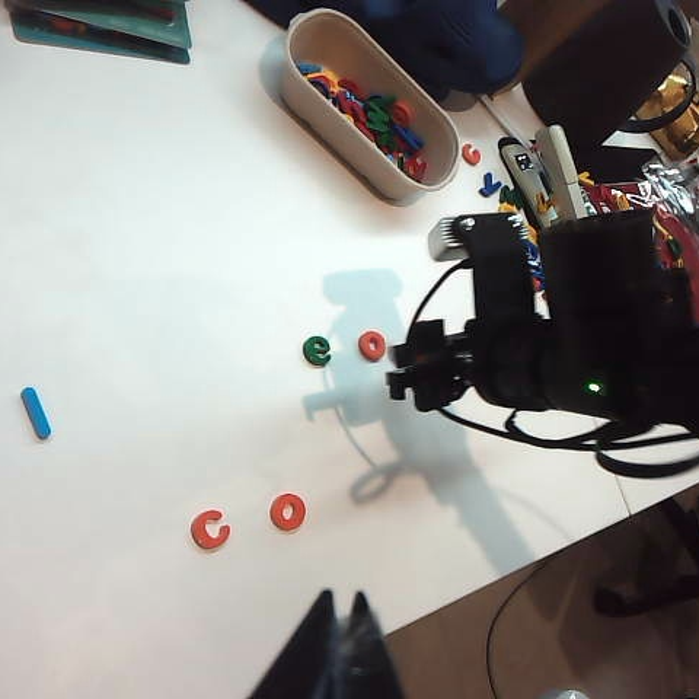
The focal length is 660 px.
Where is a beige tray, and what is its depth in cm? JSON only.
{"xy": [324, 37], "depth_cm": 61.6}
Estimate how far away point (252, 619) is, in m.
0.426
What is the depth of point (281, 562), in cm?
45.0
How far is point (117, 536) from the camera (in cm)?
39.9
